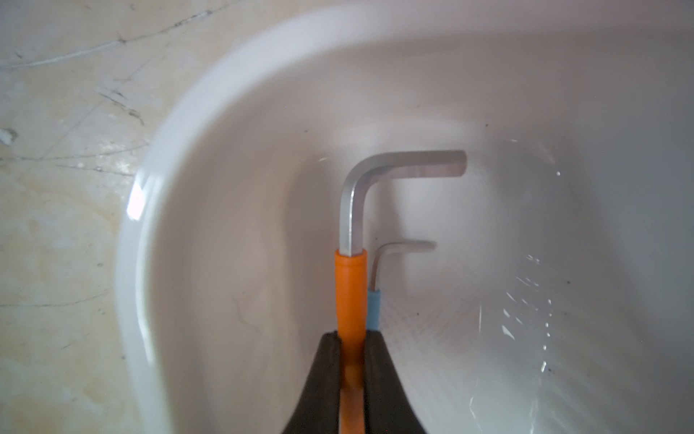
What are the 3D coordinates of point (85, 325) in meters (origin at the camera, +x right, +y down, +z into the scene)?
(-0.115, 0.045, 0.107)

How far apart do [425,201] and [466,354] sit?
3.08 inches

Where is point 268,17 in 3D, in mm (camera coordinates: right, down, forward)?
(-31, -72, 95)

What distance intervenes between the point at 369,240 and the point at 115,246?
10.9cm

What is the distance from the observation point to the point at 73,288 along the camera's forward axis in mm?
104

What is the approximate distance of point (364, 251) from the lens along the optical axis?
0.271ft

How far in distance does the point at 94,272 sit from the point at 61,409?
0.066m

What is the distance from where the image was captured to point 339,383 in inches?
3.04

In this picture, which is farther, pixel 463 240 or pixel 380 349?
pixel 463 240

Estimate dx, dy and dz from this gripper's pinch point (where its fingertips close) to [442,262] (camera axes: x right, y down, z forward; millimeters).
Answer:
(40, -31, 18)

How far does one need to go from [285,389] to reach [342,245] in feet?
0.278

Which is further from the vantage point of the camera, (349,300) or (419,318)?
(419,318)

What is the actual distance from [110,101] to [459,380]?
19.7 cm

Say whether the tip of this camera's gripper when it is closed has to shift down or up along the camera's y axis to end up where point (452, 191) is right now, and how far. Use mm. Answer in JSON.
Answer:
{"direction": "up", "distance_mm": 60}

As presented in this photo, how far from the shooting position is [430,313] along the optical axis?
0.386ft

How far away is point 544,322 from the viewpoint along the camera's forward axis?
122mm

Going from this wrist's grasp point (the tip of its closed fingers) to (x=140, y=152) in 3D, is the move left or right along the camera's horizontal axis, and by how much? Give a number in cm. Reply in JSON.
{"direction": "left", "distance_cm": 8.9}

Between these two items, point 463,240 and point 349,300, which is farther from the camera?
point 463,240

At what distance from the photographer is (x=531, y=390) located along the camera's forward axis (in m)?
0.130

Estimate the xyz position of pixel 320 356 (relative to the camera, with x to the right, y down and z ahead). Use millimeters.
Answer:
(-9, 44, 82)

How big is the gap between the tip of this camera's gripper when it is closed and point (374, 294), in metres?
0.025

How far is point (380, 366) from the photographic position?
0.073 m

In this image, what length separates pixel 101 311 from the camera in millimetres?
107

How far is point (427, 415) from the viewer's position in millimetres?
129
